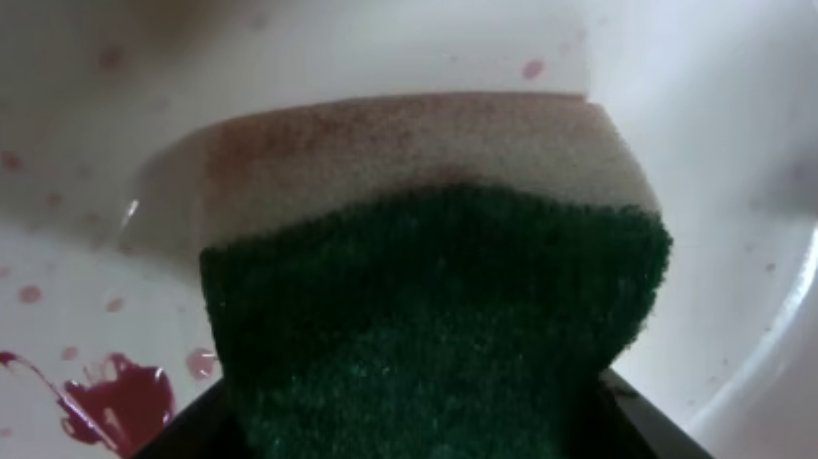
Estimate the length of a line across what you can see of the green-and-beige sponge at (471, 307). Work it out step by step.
Real size ≈ 5.0 cm
Endpoints: (206, 307), (651, 307)
Size in pixels = 651 − 206 = 445 px
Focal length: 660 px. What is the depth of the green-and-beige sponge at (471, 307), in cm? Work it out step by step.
Distance = focal length × real size ÷ size in pixels = 660 × 5.0 ÷ 445 = 7.4 cm
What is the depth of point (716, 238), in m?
0.122
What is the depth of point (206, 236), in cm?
7.1
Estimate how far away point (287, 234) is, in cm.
6.9
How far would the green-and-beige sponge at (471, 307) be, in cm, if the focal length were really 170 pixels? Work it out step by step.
Distance = focal length × real size ÷ size in pixels = 170 × 5.0 ÷ 445 = 1.9 cm
